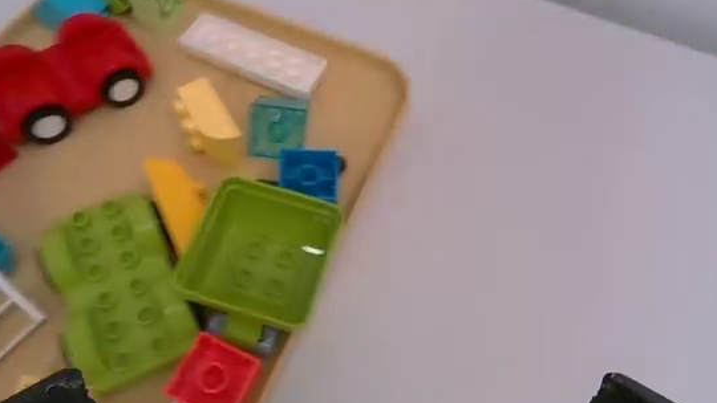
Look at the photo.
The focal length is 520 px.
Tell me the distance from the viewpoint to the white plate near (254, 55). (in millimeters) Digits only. 346
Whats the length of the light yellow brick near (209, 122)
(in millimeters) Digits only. 55
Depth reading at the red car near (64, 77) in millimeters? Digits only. 315
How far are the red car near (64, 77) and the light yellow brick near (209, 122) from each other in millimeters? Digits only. 103
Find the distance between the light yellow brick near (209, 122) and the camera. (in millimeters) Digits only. 292
